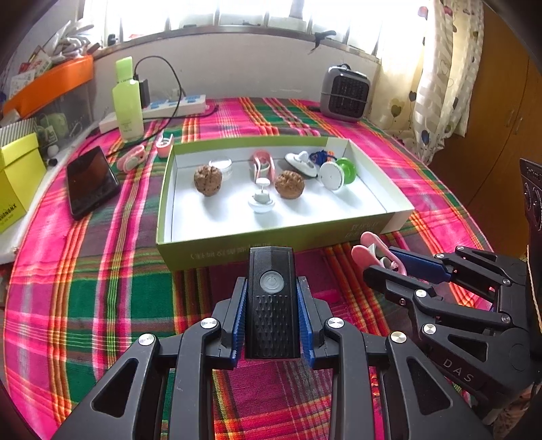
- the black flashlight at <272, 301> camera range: 10.3 centimeters
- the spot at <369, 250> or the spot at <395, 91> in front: the spot at <369, 250>
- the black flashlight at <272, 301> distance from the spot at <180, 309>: 7.6 centimeters
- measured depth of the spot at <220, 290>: 14.7 centimeters
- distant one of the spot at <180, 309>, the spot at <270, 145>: the spot at <270, 145>
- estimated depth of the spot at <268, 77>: 50.6 centimeters
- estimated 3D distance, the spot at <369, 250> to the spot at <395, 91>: 73.8 centimeters
